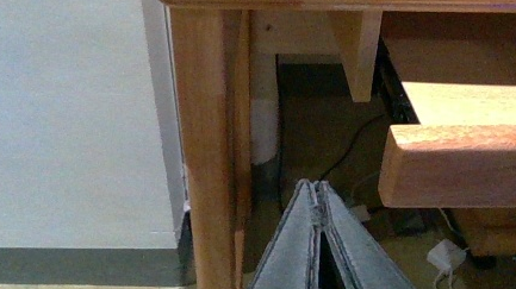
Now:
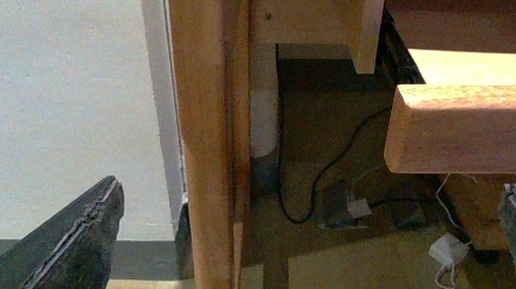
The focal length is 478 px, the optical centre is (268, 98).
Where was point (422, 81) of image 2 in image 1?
[415, 118]
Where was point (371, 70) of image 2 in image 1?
[367, 99]
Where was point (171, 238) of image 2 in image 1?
[173, 246]
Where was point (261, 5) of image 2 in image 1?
[261, 18]
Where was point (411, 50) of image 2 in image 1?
[405, 84]
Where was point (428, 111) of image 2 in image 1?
[419, 152]
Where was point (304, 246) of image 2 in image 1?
hidden
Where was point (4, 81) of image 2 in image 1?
[9, 96]
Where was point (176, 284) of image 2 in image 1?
out of view
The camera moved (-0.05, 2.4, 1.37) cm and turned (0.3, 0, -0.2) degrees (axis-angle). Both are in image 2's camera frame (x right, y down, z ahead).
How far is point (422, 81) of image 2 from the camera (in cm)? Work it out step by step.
In image 1: (415, 118)
Lens distortion: small
Without the rotation = (415, 118) rotated by (-0.3, 0, 0.2) degrees = (415, 121)
Disparity in y = 121 − 81 = 40 px
Pixels from centre = 121 − 98 = 23 px
Depth = (focal length × move down − pixels from centre × move ahead) / disparity = (478 × 2.4 − 23 × 1.37) / 40 = (1147.2 − 31.51) / 40 = 1115.69 / 40 = 27.9 cm
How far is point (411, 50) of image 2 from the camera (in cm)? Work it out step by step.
In image 1: (405, 84)
Lens distortion: small
Without the rotation = (405, 84) rotated by (-0.3, 0, 0.2) degrees = (405, 87)
Disparity in y = 87 − 50 = 37 px
Pixels from centre = 87 − 98 = -11 px
Depth = (focal length × move down − pixels from centre × move ahead) / disparity = (478 × 2.4 − (-11) × 1.37) / 37 = (1147.2 − (-15.07)) / 37 = 1162.27 / 37 = 31.4 cm
